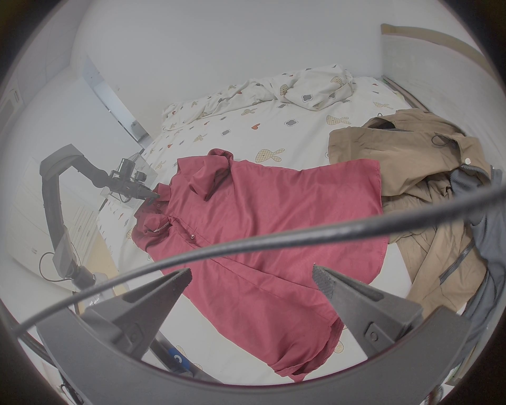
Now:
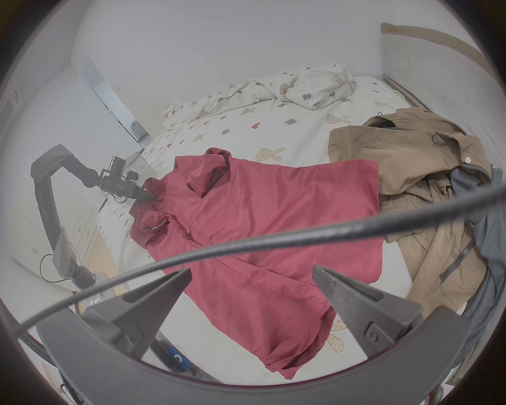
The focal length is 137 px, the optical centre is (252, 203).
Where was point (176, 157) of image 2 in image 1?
[179, 159]
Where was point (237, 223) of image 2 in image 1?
[237, 224]
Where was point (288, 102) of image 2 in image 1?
[288, 103]
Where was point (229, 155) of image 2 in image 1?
[231, 156]
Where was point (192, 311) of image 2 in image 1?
[192, 312]
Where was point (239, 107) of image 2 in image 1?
[239, 108]
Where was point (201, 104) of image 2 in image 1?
[201, 104]
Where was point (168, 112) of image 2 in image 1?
[168, 112]
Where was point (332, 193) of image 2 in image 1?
[332, 194]
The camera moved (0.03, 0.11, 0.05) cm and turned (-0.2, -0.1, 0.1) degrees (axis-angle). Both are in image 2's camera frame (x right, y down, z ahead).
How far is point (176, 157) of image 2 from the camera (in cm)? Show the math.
Match in image 1: (179, 159)
Lens distortion: too large to triangulate
Estimated depth ≈ 41.5 cm
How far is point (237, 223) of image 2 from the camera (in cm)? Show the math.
Match in image 1: (237, 224)
Lens distortion: small
Without the rotation = (237, 224) rotated by (0.2, 0.1, -0.1) degrees = (237, 224)
Disparity in y = 224 - 223 = 1 px, too small to triangulate
Estimated depth ≈ 27.2 cm
